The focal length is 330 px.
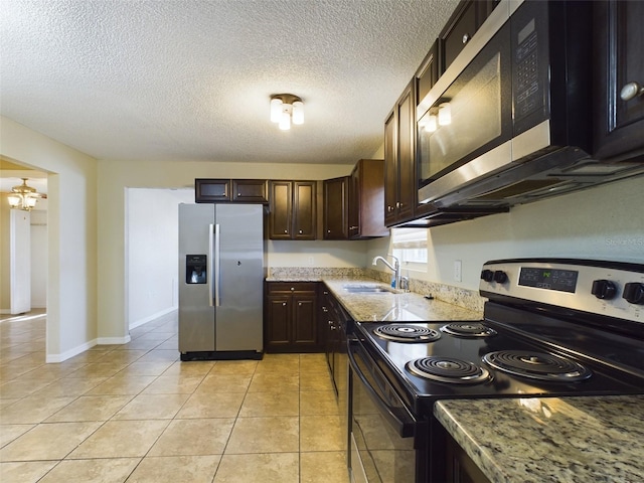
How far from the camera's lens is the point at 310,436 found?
2.22m

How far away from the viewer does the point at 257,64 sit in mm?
2145

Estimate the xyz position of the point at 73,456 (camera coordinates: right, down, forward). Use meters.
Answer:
(-1.49, 1.29, 2.00)

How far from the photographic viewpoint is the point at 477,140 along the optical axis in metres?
1.06

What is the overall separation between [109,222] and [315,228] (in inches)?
108

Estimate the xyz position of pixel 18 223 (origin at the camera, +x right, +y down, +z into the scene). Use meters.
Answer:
(-6.03, -0.35, 6.61)

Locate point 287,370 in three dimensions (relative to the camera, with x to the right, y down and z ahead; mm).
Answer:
(-360, 1342, 3449)

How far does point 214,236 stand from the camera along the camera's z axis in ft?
12.6

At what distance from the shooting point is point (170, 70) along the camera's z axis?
2.21 meters

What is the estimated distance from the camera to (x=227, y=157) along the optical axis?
4234mm

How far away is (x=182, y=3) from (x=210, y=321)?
312cm

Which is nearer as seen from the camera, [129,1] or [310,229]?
[129,1]

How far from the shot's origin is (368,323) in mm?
1605

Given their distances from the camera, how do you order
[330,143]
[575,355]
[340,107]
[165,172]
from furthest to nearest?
[165,172] > [330,143] > [340,107] > [575,355]

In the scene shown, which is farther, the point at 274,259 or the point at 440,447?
the point at 274,259

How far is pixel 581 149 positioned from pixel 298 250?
4.03 meters

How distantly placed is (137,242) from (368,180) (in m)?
4.19

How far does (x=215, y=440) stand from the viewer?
7.09 feet

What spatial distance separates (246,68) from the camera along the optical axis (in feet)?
7.18

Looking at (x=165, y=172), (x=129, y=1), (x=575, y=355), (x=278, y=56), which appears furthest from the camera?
(x=165, y=172)

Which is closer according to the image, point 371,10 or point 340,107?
point 371,10

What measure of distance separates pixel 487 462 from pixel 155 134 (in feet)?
12.4

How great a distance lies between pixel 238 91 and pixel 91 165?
2.94 m
